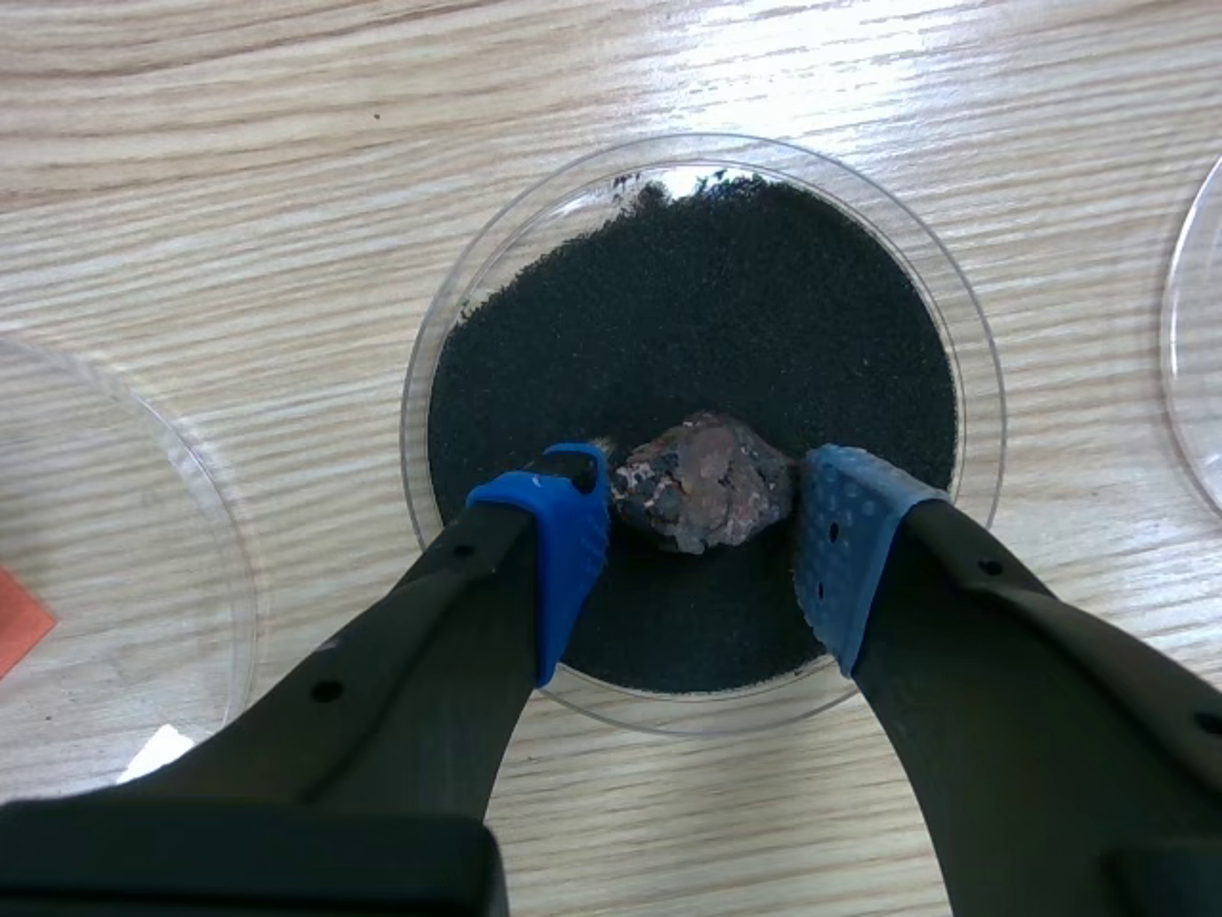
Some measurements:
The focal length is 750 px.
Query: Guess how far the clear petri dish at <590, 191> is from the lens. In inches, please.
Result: 5.0
